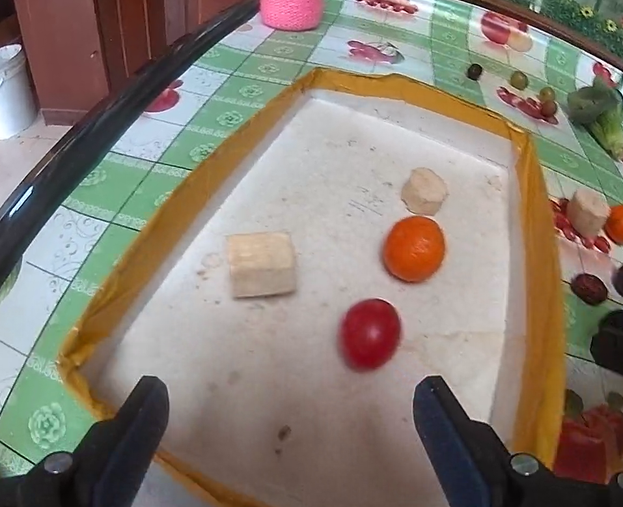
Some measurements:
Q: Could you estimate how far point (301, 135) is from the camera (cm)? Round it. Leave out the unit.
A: 29
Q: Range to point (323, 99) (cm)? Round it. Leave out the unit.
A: 32
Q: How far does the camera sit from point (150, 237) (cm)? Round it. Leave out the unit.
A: 17
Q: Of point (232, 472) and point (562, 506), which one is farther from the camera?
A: point (232, 472)
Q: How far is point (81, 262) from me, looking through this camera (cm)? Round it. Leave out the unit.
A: 20
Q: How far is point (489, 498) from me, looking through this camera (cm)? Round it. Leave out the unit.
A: 6
